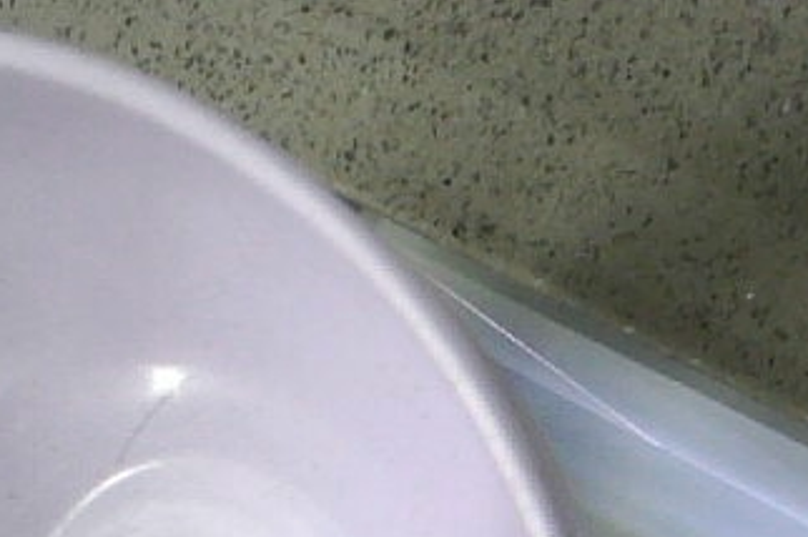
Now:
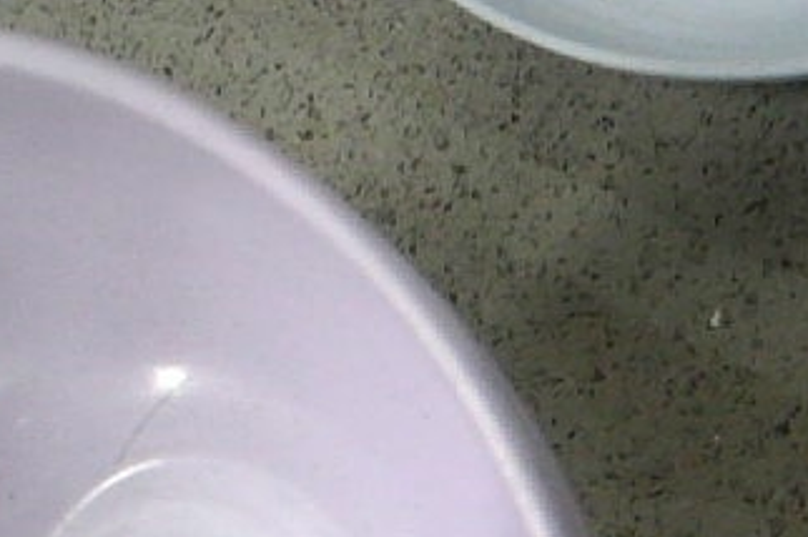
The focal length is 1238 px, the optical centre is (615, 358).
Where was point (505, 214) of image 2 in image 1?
[578, 20]
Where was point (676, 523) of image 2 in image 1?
[754, 300]
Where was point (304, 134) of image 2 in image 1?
out of view
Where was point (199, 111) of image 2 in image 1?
moved
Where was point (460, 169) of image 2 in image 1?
out of view
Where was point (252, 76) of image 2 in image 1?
out of view
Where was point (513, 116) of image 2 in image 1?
out of view
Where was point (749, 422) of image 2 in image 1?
out of view
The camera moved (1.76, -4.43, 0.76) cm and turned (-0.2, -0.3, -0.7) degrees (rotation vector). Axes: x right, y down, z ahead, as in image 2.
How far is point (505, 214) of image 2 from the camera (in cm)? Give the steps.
Same point in image 1: (578, 20)
Lens distortion: small
With the camera's turn undone = (578, 20) rotated by (0.2, 0.3, 0.7) degrees = (589, 15)
Disparity in y = 15 - 214 = -199 px
Pixels from centre = 15 - 358 = -343 px
Depth = (focal length * move down - pixels from centre * move ahead) / disparity = (1238 * (-4.43) - (-343) * 0.76) / (-199) = (-5484.34 - (-260.68)) / (-199) = -5223.66 / (-199) = 26.2 cm
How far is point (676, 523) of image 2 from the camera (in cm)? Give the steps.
Same point in image 1: (754, 300)
Lens distortion: small
With the camera's turn undone = (754, 300) rotated by (0.2, 0.3, 0.7) degrees = (761, 297)
Disparity in y = 297 - 523 = -226 px
Pixels from centre = 297 - 358 = -61 px
Depth = (focal length * move down - pixels from centre * move ahead) / disparity = (1238 * (-4.43) - (-61) * 0.76) / (-226) = (-5484.34 - (-46.36)) / (-226) = -5437.98 / (-226) = 24.1 cm
